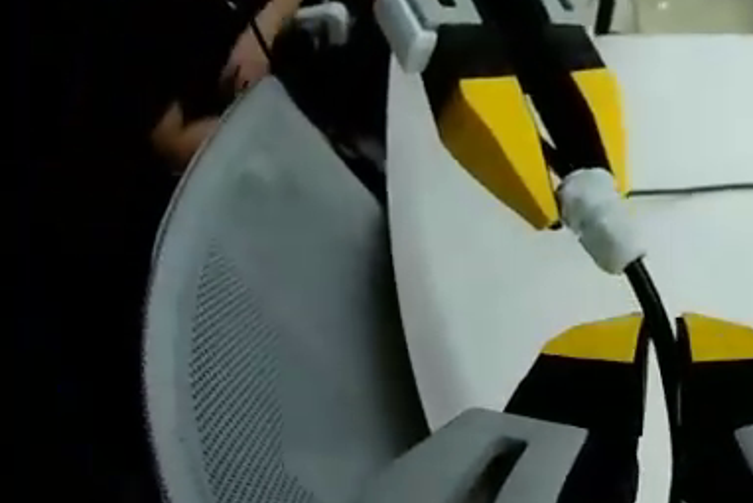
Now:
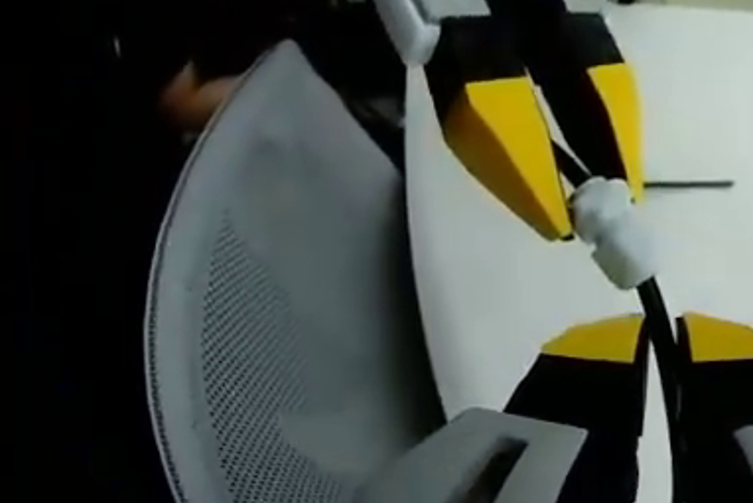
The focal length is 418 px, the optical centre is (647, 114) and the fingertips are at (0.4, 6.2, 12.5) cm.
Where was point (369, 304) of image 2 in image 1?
[355, 332]
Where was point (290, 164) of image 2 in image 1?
[277, 195]
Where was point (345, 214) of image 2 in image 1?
[330, 247]
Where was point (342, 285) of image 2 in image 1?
[328, 313]
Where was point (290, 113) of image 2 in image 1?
[276, 145]
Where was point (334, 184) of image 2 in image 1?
[319, 217]
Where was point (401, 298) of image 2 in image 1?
[386, 332]
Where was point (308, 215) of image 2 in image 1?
[294, 246]
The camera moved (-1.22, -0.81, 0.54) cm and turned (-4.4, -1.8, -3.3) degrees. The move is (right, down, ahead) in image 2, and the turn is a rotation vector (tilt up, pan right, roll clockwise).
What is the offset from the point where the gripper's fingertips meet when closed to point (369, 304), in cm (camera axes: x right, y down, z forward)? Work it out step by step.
In image 1: (355, 332)
Lens distortion: too large to triangulate
Depth ≈ 23.5 cm
Right of the camera ≈ -20.5 cm
Down from the camera ≈ 14.0 cm
Offset = (right, down, depth) - fingertips = (-20.5, 14.0, 23.5) - (0.4, 6.2, 12.5) = (-20.9, 7.8, 11.0) cm
If I closed now, would that point be between the fingertips? no
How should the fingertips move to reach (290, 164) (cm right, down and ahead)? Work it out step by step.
In image 1: (277, 195)
Lens distortion: too large to triangulate
Depth ≈ 20.2 cm
Right of the camera ≈ -23.8 cm
Down from the camera ≈ 3.4 cm
Offset = (right, down, depth) - fingertips = (-23.8, 3.4, 20.2) - (0.4, 6.2, 12.5) = (-24.2, -2.8, 7.7) cm
If I closed now, would that point be between the fingertips? no
